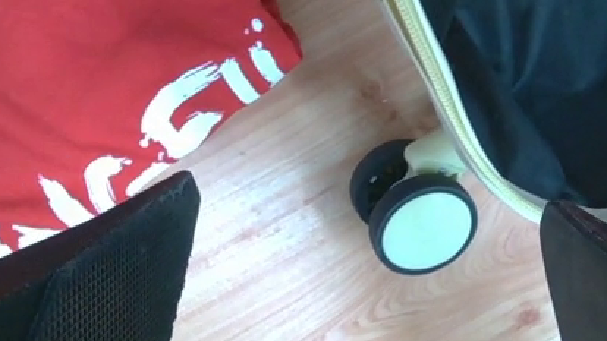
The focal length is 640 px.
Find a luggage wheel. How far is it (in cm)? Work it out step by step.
Location: (412, 202)
Edge pixels: (388, 142), (446, 265)
Span in the image = sqrt((446 - 388)^2 + (265 - 142)^2) = 136 px
Real span ≈ 6.9 cm
Distance from the camera = focal length * real span / span in the image = 640 * 6.9 / 136 = 32.5 cm
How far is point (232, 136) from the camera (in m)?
0.334
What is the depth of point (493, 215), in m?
0.372
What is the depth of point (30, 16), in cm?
29.0
